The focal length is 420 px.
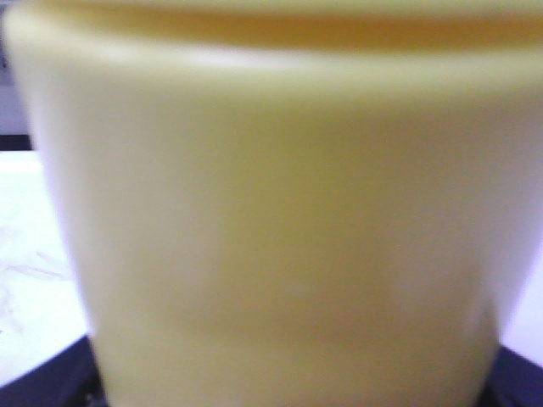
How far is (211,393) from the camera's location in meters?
0.083

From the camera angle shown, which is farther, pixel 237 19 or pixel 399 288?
pixel 237 19

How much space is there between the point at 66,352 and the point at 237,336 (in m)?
0.051

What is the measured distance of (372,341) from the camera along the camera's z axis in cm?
9.0

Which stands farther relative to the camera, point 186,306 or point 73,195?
point 73,195

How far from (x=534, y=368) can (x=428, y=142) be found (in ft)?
0.255

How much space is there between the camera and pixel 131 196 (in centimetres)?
11.6

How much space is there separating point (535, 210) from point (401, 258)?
93 millimetres

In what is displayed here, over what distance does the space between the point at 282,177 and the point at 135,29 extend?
12.7 cm

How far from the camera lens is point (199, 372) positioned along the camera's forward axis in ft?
0.266

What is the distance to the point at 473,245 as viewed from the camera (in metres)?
0.148

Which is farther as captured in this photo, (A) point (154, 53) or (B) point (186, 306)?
(A) point (154, 53)

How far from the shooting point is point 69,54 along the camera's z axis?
0.177 meters

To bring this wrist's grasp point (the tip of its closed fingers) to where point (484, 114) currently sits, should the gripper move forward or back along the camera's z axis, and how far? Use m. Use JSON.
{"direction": "forward", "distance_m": 0.030}

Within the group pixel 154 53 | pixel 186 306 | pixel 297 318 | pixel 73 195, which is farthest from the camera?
pixel 73 195

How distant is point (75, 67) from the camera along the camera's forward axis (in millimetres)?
170

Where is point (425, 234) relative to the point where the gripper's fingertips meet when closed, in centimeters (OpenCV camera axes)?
(4.4, -2.0, 0.9)

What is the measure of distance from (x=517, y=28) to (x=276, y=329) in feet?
0.560

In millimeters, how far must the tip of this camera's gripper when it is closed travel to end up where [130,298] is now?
54

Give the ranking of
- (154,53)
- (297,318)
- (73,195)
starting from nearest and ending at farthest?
(297,318) < (154,53) < (73,195)

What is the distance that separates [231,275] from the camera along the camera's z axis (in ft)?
0.235

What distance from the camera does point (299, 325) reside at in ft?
0.228

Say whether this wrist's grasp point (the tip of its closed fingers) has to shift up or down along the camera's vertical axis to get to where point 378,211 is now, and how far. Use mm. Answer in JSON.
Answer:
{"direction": "up", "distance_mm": 28}

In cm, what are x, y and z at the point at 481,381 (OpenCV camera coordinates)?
(3.3, 2.9, 6.5)

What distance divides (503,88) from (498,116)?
0.46 inches

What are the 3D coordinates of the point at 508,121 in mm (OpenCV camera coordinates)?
(86, -26, 152)

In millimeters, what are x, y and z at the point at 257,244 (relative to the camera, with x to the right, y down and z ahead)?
(-2, 9, 73)
